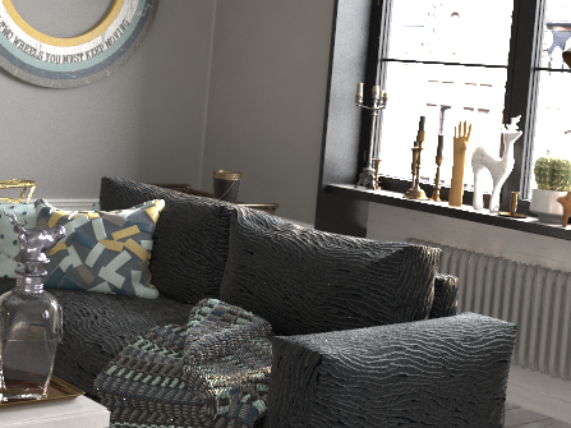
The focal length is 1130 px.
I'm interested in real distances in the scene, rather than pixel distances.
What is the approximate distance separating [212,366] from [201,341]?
0.11m

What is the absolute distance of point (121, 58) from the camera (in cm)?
553

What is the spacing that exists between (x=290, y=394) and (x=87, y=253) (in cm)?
149

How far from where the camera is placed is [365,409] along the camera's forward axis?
3.01 m

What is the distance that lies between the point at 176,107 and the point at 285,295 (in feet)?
7.66

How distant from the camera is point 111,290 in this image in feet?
13.8

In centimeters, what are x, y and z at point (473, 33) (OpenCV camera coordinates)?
(735, -704, 4390)

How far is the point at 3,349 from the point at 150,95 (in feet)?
11.0

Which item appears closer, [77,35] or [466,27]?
[77,35]

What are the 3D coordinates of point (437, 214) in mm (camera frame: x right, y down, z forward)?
(635, -3, 4759)

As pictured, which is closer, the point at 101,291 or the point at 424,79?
the point at 101,291

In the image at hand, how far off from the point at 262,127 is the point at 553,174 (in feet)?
5.54

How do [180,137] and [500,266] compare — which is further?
[180,137]

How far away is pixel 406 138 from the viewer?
4663 centimetres

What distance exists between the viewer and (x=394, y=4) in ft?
17.7

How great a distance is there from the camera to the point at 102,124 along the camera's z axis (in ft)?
18.2

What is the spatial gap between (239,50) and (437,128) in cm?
4022

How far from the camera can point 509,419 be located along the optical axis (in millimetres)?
4581

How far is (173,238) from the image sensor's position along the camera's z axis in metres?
4.25

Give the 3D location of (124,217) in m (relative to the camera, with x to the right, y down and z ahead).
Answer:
(-0.61, 0.01, 4.28)

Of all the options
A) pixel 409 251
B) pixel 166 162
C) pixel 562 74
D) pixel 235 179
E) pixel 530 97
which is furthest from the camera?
pixel 562 74

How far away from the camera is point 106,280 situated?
4196mm

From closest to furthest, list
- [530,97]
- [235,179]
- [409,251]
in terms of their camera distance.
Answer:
[409,251] → [530,97] → [235,179]
